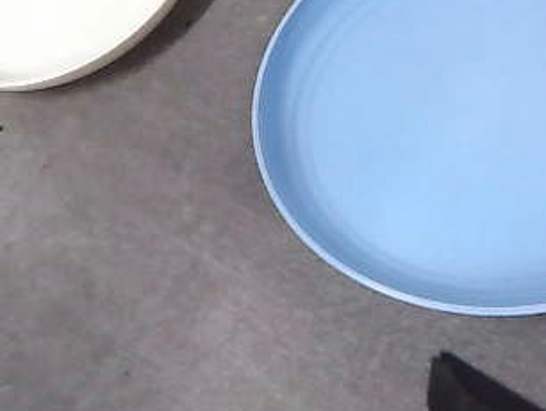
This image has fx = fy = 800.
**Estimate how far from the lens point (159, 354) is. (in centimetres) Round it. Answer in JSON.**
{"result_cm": 36}

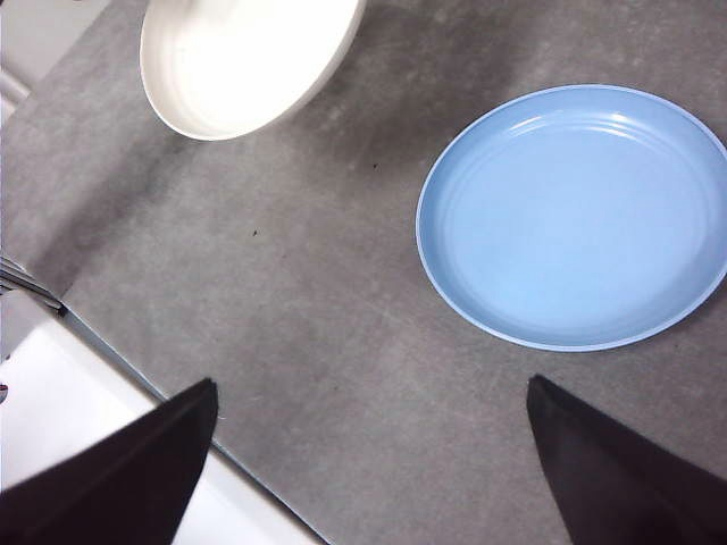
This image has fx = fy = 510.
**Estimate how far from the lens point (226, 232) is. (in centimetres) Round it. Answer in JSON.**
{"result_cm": 47}

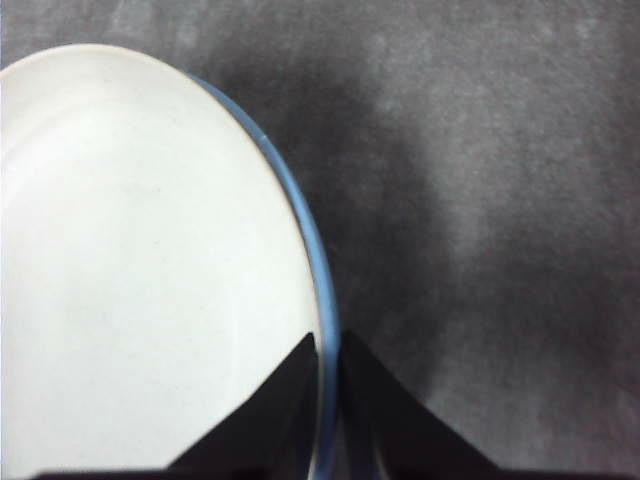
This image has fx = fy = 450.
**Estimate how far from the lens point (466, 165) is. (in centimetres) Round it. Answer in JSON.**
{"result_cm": 16}

